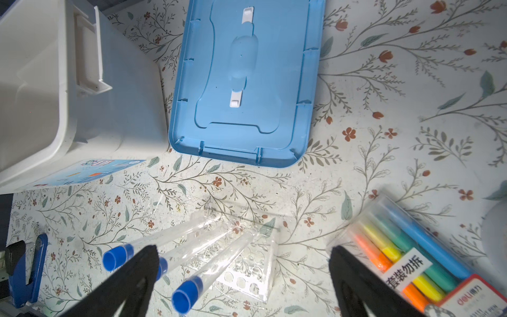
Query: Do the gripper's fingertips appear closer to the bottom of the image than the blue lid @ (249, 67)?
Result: Yes.
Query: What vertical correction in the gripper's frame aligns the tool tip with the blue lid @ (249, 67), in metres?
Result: It's 0.07 m up.
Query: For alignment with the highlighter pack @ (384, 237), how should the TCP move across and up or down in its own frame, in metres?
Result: Shift 0.16 m right and 0.08 m down.
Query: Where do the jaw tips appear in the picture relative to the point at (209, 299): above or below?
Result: The jaw tips appear above the point at (209, 299) in the picture.
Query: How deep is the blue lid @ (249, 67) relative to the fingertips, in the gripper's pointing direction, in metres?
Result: Approximately 0.26 m.
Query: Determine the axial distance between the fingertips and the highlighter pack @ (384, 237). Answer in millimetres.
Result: Approx. 76 mm.
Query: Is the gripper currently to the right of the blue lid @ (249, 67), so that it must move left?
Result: No.
